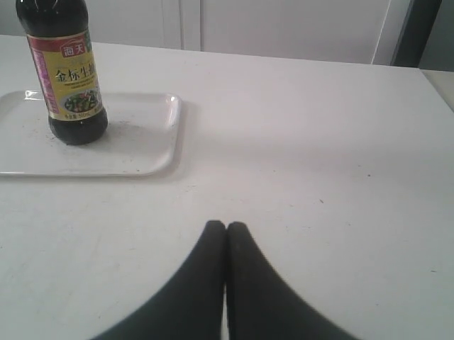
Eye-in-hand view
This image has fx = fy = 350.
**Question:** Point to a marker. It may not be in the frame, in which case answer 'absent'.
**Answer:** absent

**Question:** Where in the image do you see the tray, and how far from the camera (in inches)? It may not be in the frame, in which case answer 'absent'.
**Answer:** <152, 149>, 17 inches

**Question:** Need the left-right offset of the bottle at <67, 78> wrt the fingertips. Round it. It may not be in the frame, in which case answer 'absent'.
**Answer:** 7 inches to the left.

